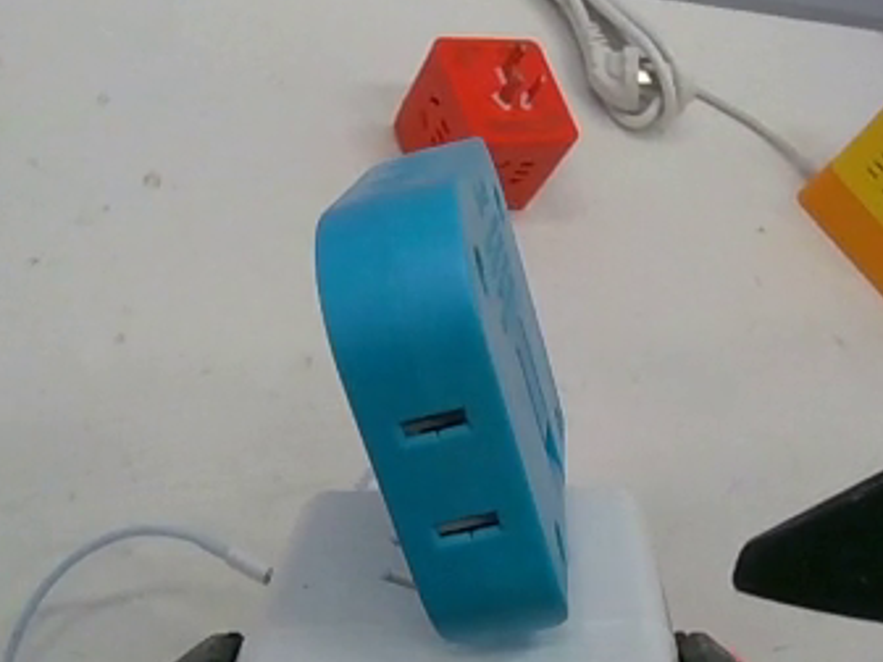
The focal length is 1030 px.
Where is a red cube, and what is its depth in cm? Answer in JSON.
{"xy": [490, 90], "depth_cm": 46.8}
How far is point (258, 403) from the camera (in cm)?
41.7
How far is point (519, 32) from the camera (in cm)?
59.2
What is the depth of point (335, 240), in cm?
10.6
